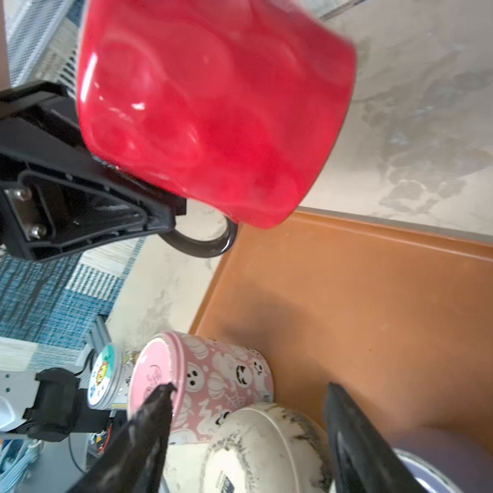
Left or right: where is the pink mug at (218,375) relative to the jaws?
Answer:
Pretty sure it's left.
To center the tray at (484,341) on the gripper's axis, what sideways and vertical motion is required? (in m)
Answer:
Shift 0.161 m right and 0.052 m down.
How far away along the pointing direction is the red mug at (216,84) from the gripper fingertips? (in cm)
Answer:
Something like 3.8 cm.
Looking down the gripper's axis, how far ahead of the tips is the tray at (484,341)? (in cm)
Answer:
I'd say 7.5 cm.
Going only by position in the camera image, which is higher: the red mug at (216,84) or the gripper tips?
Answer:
The red mug at (216,84) is higher in the camera image.
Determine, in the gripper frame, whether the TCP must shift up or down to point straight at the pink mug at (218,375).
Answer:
It's down.
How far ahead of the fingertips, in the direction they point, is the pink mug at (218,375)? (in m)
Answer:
0.108 m or so.
